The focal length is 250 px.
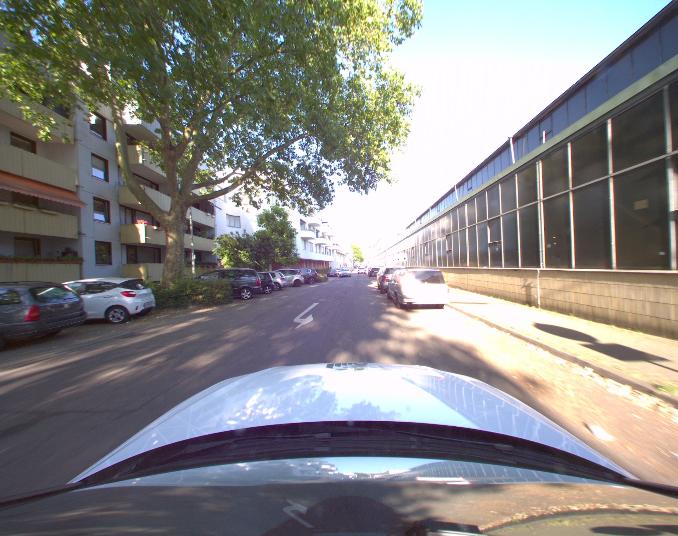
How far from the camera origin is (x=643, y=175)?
459 centimetres

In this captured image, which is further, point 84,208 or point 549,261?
point 84,208

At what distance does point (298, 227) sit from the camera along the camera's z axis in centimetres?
3711

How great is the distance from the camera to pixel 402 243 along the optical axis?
31.2 meters

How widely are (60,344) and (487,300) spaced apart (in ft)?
40.7

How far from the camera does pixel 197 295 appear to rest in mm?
11510

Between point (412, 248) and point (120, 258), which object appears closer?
point (120, 258)

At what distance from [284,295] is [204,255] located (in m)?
18.6

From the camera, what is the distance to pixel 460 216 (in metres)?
13.1

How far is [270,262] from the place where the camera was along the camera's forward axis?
97.2 feet

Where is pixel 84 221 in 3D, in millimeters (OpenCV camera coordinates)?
(-15718, -2665, 15364)

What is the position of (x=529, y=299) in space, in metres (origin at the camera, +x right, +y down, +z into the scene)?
(5.66, 0.98, 7.72)

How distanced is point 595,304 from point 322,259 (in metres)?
49.3

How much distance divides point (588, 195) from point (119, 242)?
2460cm

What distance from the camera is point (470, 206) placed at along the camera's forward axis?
38.5 feet

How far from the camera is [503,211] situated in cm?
919

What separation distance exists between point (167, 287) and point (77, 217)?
9.47m

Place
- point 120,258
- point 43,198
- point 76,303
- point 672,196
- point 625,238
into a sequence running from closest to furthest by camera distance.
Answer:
point 672,196 < point 625,238 < point 76,303 < point 43,198 < point 120,258

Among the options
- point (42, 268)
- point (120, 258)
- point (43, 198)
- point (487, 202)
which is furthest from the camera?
point (120, 258)

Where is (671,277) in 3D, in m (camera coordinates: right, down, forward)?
(5.40, 0.18, 4.18)

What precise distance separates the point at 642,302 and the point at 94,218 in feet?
80.6

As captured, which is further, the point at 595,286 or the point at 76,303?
the point at 76,303

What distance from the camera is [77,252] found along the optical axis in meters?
15.1
